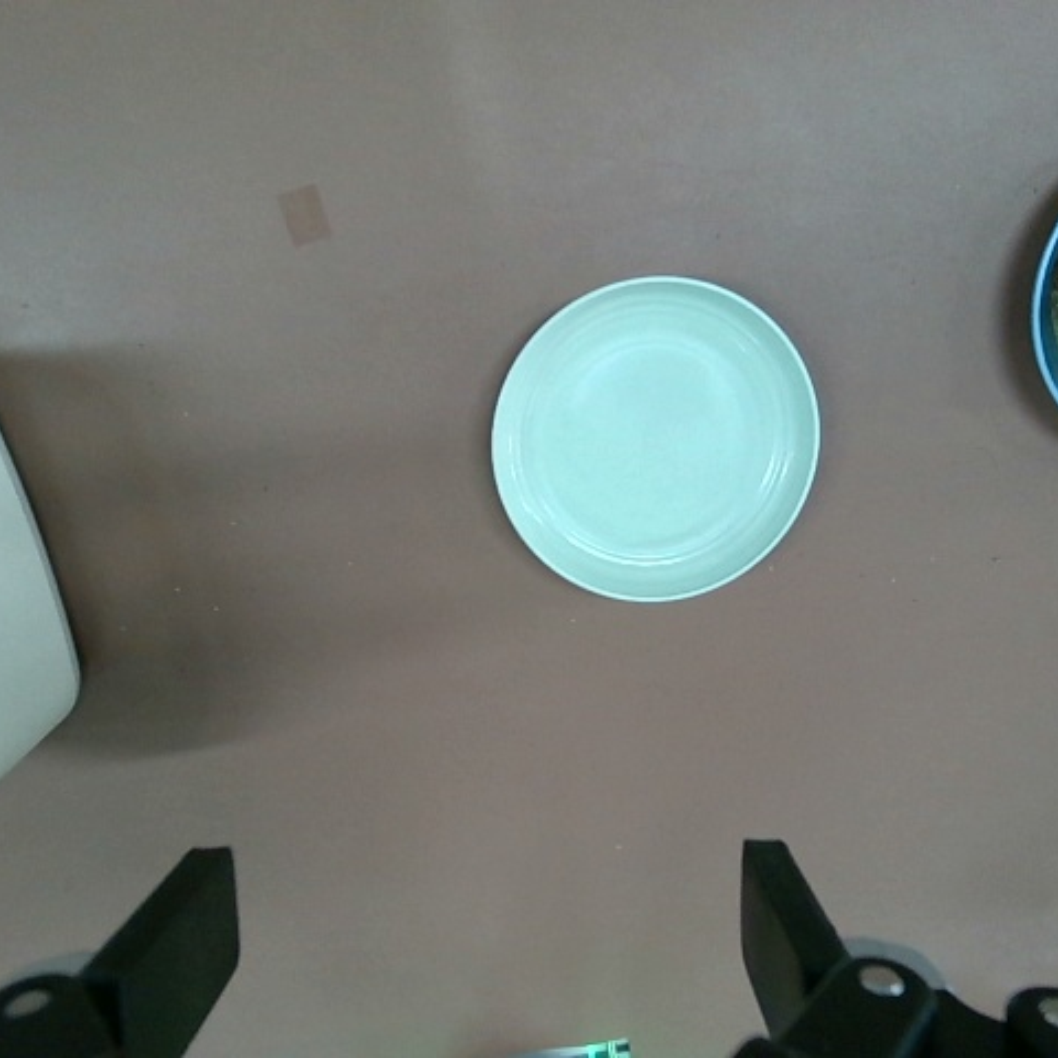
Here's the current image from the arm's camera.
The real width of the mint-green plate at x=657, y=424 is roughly 20 cm.
